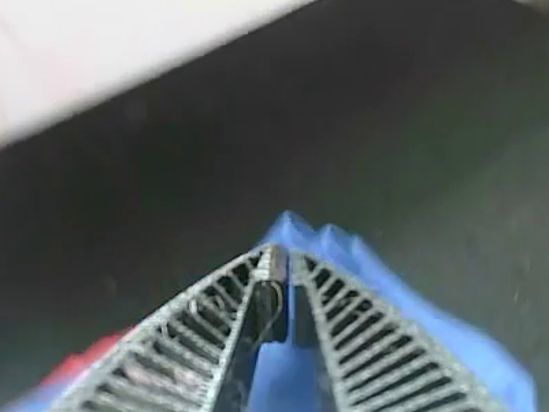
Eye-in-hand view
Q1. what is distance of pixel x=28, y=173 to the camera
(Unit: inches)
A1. 11 inches

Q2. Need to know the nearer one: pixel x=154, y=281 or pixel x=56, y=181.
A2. pixel x=154, y=281

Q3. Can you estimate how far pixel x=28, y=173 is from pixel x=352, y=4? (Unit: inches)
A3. 7 inches

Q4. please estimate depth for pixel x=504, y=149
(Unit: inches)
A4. 10 inches

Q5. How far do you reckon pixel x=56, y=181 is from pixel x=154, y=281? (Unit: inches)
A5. 3 inches

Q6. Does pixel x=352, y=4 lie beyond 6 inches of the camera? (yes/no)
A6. yes

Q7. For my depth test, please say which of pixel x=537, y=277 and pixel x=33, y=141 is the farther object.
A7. pixel x=33, y=141

